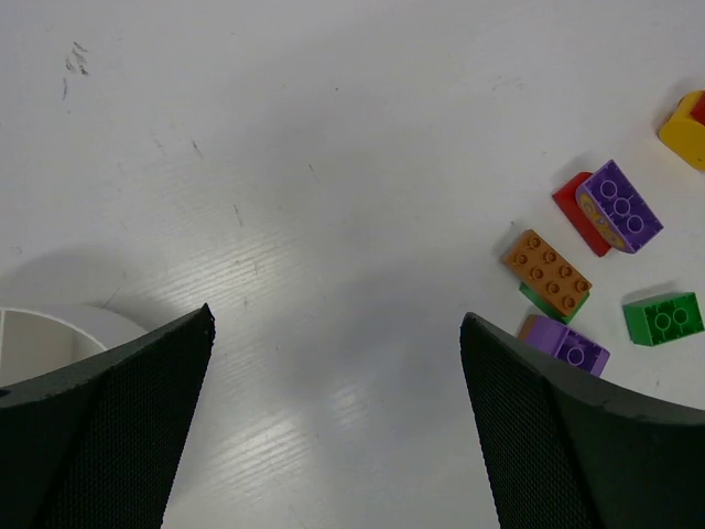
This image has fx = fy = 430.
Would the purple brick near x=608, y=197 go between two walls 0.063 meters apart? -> Yes.
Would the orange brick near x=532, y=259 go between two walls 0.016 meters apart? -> No.
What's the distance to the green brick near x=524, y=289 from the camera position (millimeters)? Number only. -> 329
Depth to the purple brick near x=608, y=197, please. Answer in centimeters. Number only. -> 30.8
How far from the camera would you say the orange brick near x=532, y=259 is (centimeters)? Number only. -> 31.2
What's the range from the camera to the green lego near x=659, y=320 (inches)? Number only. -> 13.1
